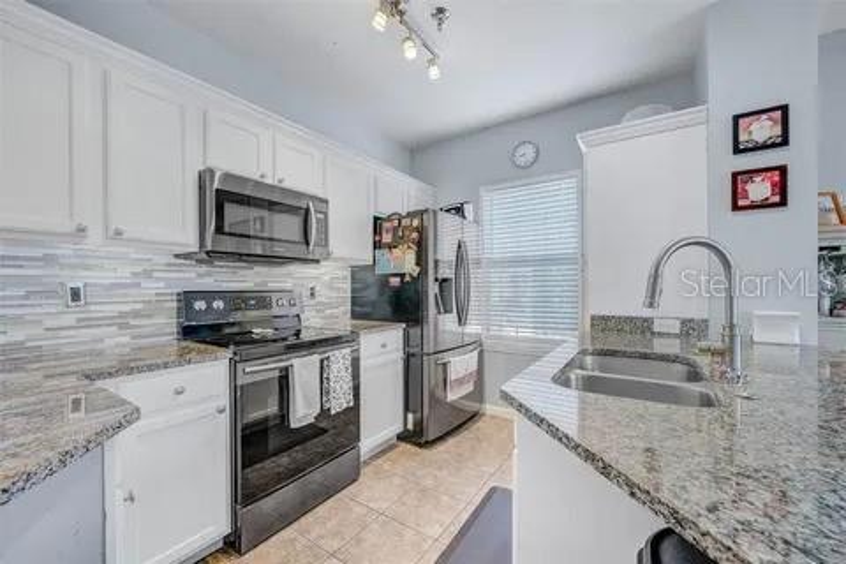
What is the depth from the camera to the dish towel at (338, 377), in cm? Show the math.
Opposite edges: (336, 350), (338, 413)
Real size parallel to the image plane ~ 36.9 cm
Size in pixels = sqrt((338 - 336)**2 + (413 - 350)**2) = 63 px
Focal length ~ 370 px
Depth = focal length * real size / size in pixels = 370 * 36.9 / 63 = 216.7 cm
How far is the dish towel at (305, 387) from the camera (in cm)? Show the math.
Opposite edges: (305, 356), (305, 425)
Real size parallel to the image plane ~ 36.6 cm
Size in pixels = 425 - 356 = 69 px
Depth = focal length * real size / size in pixels = 370 * 36.6 / 69 = 196.3 cm
